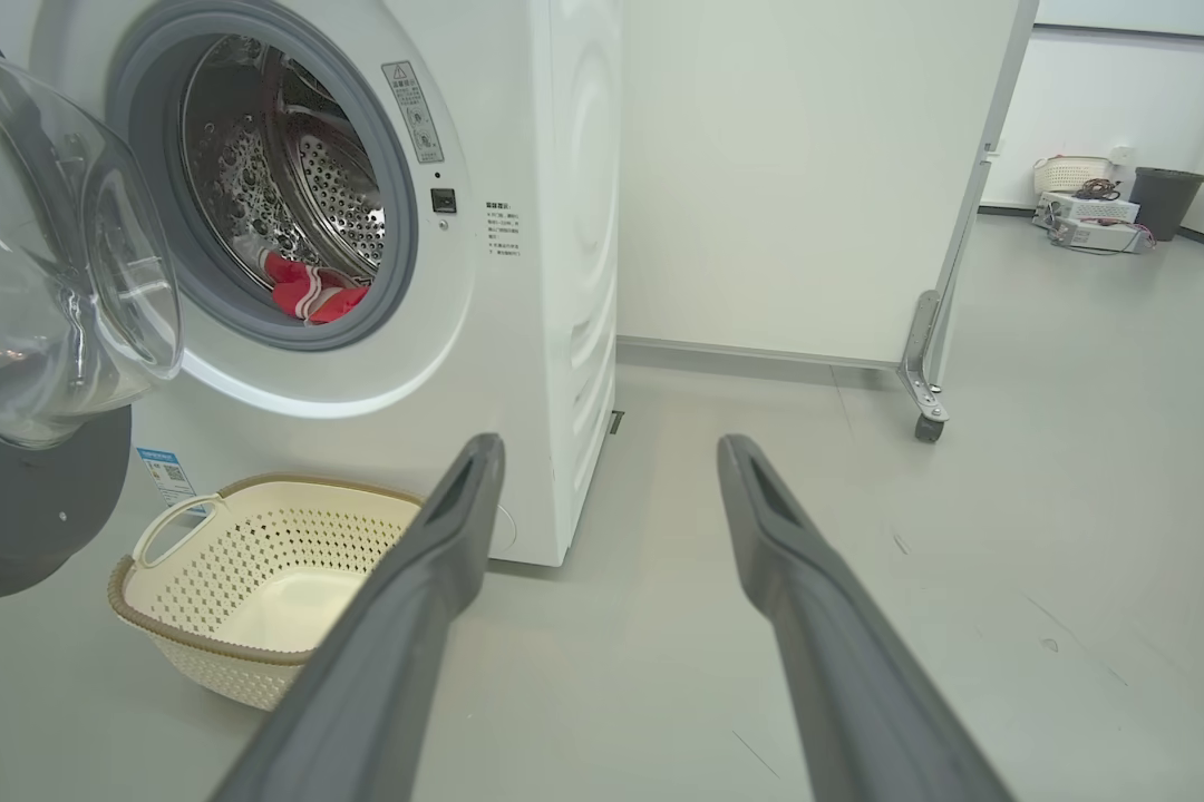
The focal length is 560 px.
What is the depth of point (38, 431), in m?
0.358
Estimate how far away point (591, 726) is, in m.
0.572
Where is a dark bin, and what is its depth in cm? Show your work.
Position in the image: (1168, 201)
Endpoints: (1156, 240), (1172, 169)
Apparent size = sqrt((1172 - 1156)^2 + (240 - 169)^2) = 73 px
Real size: about 28.5 cm
Depth = focal length * real size / apparent size = 560 * 28.5 / 73 = 218.6 cm
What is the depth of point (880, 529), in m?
0.831
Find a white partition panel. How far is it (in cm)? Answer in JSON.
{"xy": [790, 167], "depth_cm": 94.9}
